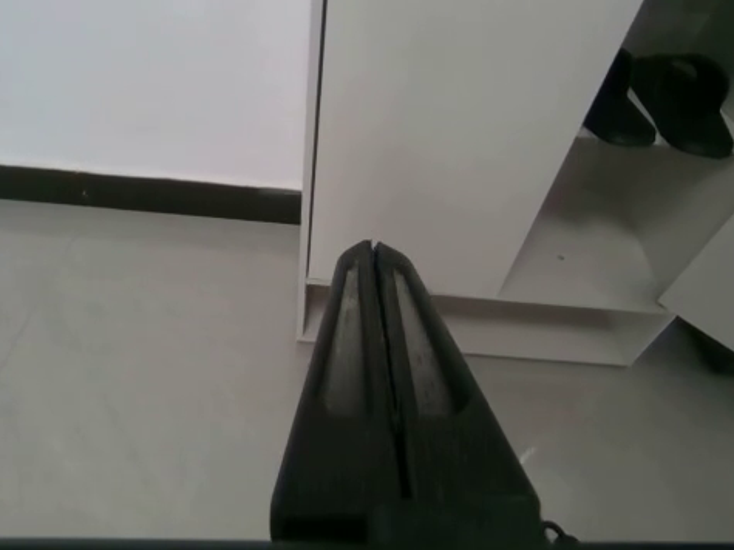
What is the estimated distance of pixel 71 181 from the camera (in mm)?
749

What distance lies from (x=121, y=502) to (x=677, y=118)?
0.720 meters

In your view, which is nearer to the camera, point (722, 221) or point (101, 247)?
point (722, 221)

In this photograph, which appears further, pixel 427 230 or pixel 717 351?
pixel 717 351

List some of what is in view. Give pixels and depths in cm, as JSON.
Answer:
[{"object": "floor", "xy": [70, 353], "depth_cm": 62.5}]

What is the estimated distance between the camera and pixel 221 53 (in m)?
0.642

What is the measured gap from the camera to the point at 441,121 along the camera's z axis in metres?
0.449

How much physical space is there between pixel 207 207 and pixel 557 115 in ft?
1.797

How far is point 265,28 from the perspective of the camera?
62.3cm

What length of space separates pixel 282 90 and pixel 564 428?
592mm

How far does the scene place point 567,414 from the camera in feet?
2.268

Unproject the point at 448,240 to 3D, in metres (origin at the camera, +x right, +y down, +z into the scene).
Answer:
(0.086, -0.038, 0.551)

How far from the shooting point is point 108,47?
2.063 feet

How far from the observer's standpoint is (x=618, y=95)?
0.553 meters

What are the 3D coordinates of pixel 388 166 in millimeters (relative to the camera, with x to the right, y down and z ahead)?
(19, -104, 481)

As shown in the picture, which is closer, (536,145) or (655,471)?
(536,145)

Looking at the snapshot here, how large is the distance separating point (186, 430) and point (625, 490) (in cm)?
54.3

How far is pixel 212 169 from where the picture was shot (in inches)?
29.83
